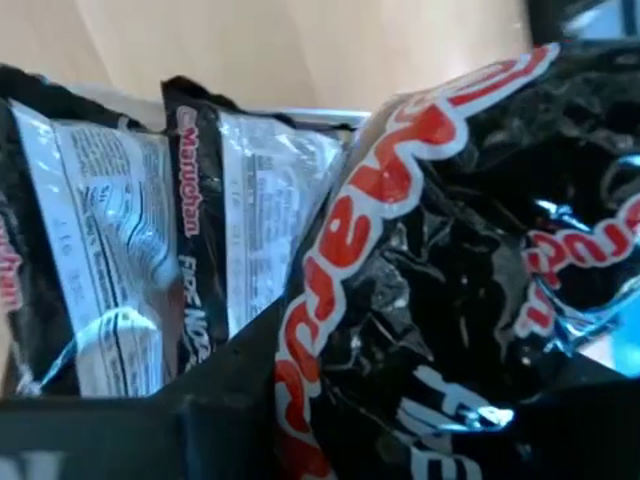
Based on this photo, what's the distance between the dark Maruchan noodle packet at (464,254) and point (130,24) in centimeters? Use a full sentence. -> The distance from the dark Maruchan noodle packet at (464,254) to point (130,24) is 20.2 cm.
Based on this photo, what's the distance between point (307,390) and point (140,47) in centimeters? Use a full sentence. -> The distance from point (307,390) to point (140,47) is 19.4 cm.
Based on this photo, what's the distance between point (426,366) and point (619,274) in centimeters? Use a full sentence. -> The distance from point (426,366) to point (619,274) is 2.9 cm.
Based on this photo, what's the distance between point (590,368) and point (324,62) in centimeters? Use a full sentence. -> The distance from point (590,368) to point (324,62) is 21.0 cm.
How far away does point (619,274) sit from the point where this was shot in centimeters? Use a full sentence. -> The estimated depth of point (619,274) from the camera is 5.8 cm.
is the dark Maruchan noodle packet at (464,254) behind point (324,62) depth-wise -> no
